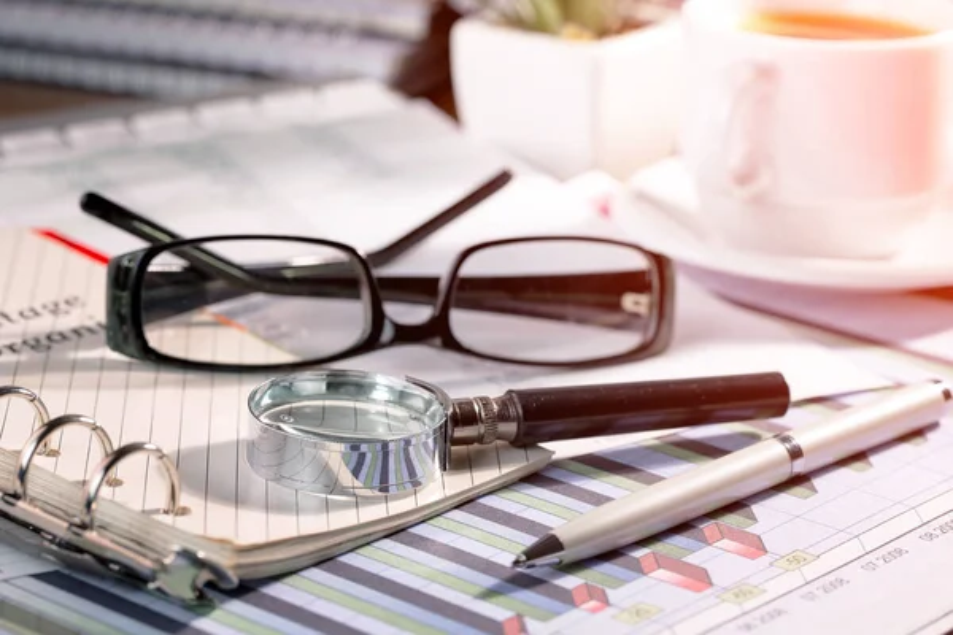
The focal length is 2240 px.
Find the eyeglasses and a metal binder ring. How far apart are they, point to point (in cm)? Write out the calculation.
Eyeglasses: at (378, 310), depth ≈ 54.0 cm
Metal binder ring: at (45, 440), depth ≈ 46.4 cm
Difference in the image plane ≈ 7.1 cm
Depth difference = 54.0 - 46.4 = 7.6 cm
Total distance = √(difference in the image plane² + depth difference²) = √(7.1² + 7.6²) = 10.4 cm
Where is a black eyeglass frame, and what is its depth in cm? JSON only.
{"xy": [378, 321], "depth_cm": 54.0}
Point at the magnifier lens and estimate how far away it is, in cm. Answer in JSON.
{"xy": [345, 432], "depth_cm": 46.6}
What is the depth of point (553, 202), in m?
0.66
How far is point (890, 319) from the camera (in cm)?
57.3
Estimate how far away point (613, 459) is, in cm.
48.9
